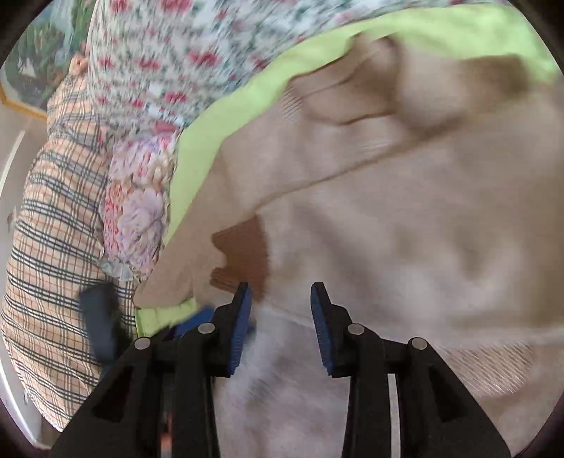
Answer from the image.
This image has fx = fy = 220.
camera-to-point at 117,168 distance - 43.8 centimeters
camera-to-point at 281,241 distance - 20.0 centimeters
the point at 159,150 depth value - 44.8 centimeters
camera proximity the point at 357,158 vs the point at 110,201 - the point at 357,158
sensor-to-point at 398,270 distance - 13.4 centimeters
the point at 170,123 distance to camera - 44.5 centimeters
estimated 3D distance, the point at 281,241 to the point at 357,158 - 10.1 centimeters
